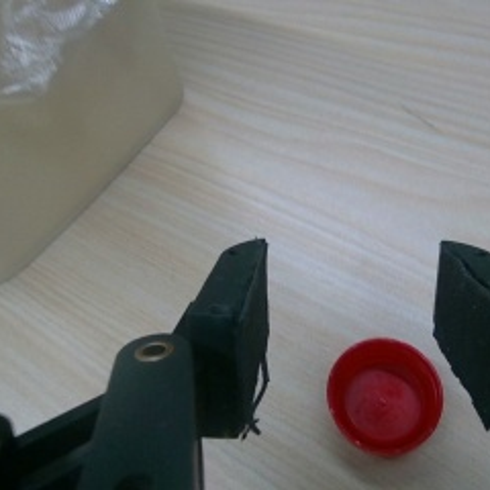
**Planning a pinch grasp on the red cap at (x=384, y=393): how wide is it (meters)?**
0.033

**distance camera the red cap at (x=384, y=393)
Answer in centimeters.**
13.6

